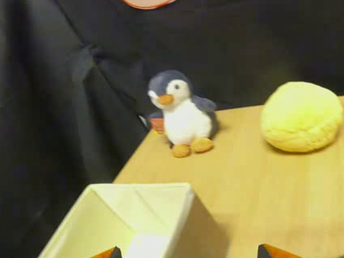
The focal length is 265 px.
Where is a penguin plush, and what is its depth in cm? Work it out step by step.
Position in the image: (184, 112)
Edges: (162, 120), (209, 100)
Apparent size = √((209 - 162)² + (120 - 100)²) = 51 px
Physical size ≈ 12.8 cm
Distance = focal length · physical size / apparent size = 265 · 12.8 / 51 = 66.5 cm
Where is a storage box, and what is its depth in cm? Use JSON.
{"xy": [137, 246], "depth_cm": 45.3}
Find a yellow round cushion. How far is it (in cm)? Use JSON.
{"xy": [303, 117], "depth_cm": 45.5}
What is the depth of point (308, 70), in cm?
64.8
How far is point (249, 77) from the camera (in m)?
0.760
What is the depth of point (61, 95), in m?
0.927
